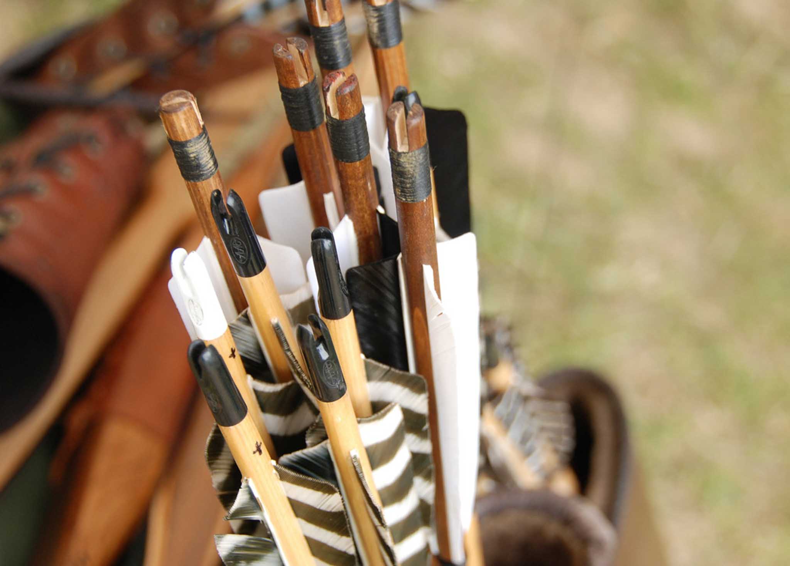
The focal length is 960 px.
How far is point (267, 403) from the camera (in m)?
0.255
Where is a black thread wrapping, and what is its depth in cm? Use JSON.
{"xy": [411, 174], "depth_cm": 22.4}
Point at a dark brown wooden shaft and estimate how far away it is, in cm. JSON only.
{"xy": [416, 297], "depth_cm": 24.9}
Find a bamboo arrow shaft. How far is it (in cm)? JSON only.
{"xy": [264, 319], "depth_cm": 24.3}
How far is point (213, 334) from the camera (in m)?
0.221
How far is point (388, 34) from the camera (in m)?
0.262
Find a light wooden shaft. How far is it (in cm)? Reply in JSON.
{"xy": [200, 192], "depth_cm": 23.1}
